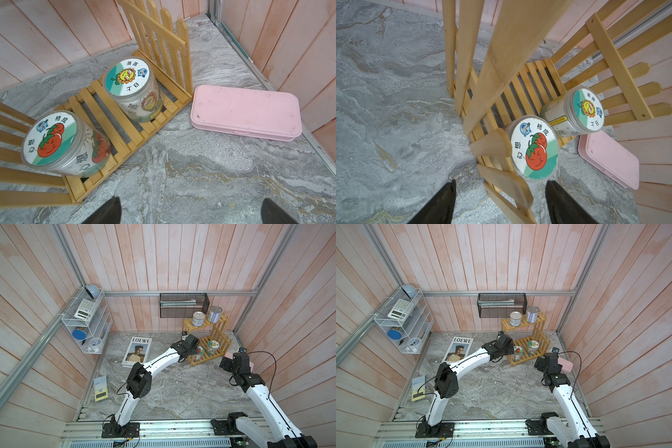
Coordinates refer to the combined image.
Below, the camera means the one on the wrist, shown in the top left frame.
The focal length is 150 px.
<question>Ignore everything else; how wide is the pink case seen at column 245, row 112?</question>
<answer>9.2 centimetres</answer>
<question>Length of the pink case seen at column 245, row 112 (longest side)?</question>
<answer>20.5 centimetres</answer>
